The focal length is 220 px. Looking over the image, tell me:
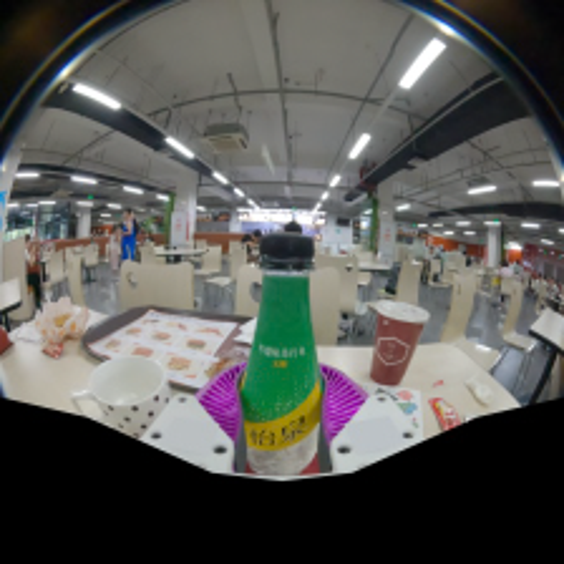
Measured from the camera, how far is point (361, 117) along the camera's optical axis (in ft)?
10.326

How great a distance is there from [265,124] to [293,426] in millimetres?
5183

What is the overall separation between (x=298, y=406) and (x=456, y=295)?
4.542ft

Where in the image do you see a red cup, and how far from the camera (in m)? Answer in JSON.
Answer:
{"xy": [396, 341], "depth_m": 0.280}

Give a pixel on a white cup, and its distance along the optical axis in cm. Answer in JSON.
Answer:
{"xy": [122, 391], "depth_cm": 17.5}

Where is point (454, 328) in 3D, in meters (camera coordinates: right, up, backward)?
(1.073, -0.299, -1.037)

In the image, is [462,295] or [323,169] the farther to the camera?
[323,169]

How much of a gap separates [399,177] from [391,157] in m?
1.983

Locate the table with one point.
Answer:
(479, 373)

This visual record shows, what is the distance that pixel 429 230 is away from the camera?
22.225 ft

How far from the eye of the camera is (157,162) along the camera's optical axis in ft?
16.258

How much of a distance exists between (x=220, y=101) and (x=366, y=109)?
2.728m

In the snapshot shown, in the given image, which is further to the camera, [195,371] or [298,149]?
[298,149]

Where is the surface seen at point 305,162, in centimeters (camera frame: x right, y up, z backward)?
(66.6, 351.3, -583.7)

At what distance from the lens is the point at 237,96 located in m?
2.854

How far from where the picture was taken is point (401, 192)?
6314mm

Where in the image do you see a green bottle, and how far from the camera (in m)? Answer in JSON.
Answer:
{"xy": [283, 353], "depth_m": 0.093}

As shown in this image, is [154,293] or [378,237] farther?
[378,237]

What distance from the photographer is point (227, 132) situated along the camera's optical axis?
3285mm

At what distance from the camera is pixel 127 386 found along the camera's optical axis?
184 millimetres

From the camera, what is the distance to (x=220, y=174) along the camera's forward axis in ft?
17.780
